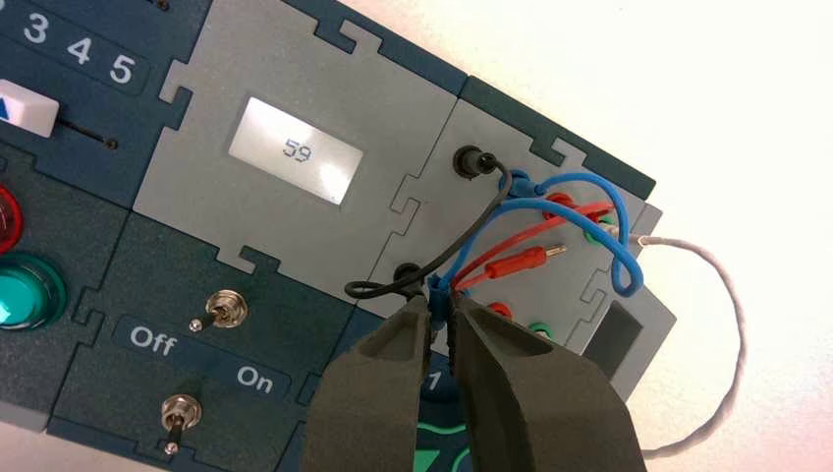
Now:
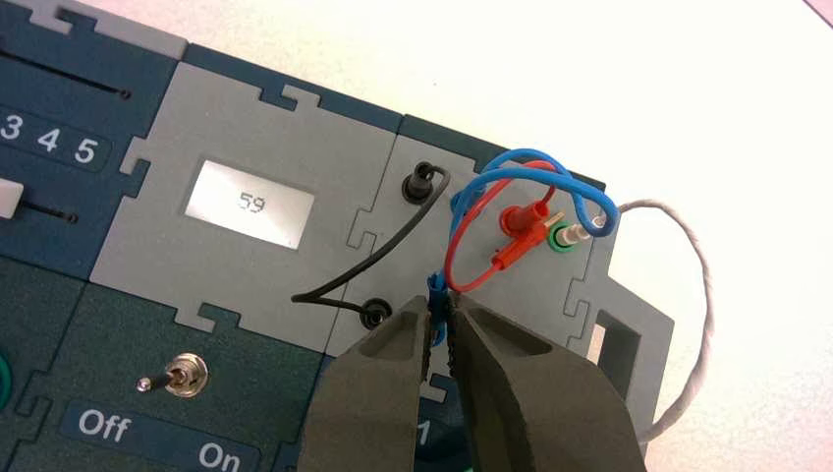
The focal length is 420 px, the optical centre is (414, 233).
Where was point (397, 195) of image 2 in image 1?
[447, 164]
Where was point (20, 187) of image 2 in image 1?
[55, 105]
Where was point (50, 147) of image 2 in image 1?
[82, 60]
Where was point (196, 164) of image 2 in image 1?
[242, 101]
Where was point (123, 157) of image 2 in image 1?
[162, 83]
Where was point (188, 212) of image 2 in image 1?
[231, 153]
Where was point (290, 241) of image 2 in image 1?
[333, 196]
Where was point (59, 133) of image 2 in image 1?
[91, 43]
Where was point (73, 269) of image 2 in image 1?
[116, 197]
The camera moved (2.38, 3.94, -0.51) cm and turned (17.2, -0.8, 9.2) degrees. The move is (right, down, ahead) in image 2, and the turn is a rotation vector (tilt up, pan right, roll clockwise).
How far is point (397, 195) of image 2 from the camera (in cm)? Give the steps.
Same point in image 1: (447, 164)
Lens distortion: small
Without the rotation = (447, 164) rotated by (-17.2, 0.8, -9.2) degrees = (451, 286)
Disparity in y = 286 - 195 = 91 px
Pixels from centre = 286 - 233 = 53 px
Depth = (focal length · move down - pixels from centre · move ahead) / disparity = (420 · 3.94 - 53 · (-0.51)) / 91 = (1654.8 - (-27.03)) / 91 = 1681.83 / 91 = 18.5 cm
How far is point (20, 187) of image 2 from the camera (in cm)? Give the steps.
Same point in image 1: (55, 105)
Lens distortion: small
Without the rotation = (55, 105) rotated by (-17.2, 0.8, -9.2) degrees = (68, 291)
Disparity in y = 291 - 187 = 104 px
Pixels from centre = 291 - 233 = 58 px
Depth = (focal length · move down - pixels from centre · move ahead) / disparity = (420 · 3.94 - 58 · (-0.51)) / 104 = (1654.8 - (-29.58)) / 104 = 1684.38 / 104 = 16.2 cm
